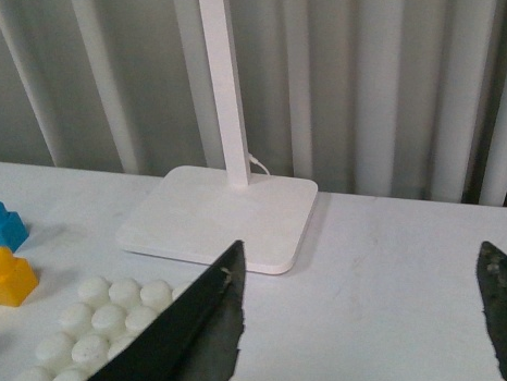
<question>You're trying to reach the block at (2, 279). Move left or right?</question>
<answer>Hmm, left.</answer>
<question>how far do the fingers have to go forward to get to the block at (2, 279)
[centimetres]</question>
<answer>It's 21.1 cm.</answer>
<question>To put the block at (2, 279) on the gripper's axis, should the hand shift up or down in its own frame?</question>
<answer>Move down.</answer>
